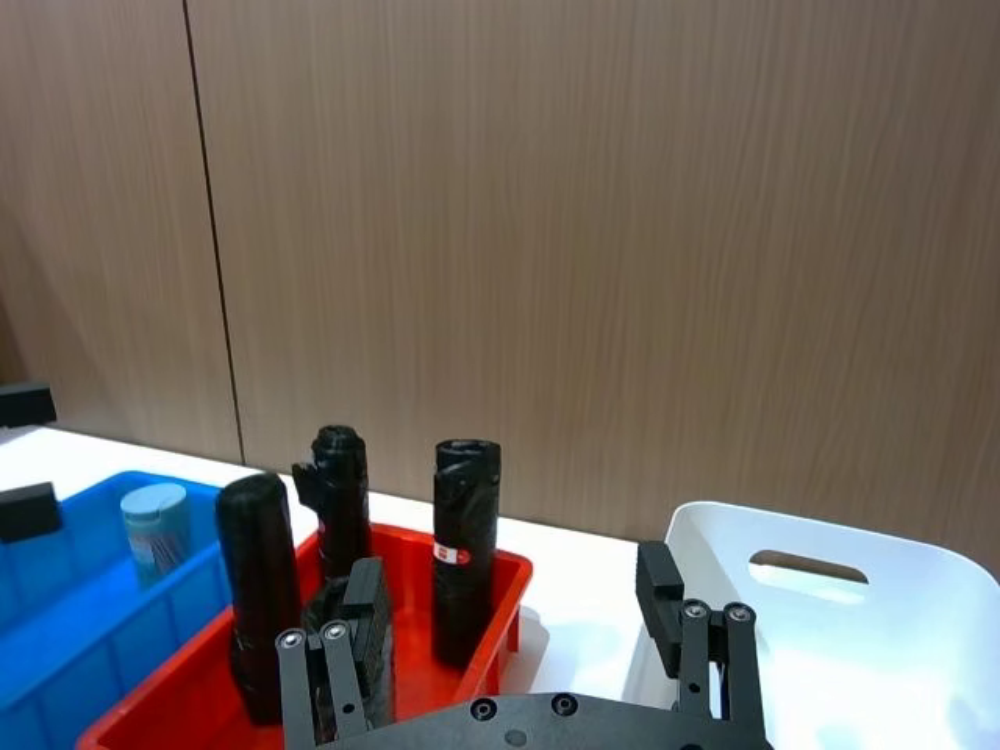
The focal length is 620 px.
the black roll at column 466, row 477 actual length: 16.3 cm.
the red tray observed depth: 36.2 cm.
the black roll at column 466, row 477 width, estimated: 4.0 cm.
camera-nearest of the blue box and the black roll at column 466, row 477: The black roll.
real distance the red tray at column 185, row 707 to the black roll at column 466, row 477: 21.5 cm.
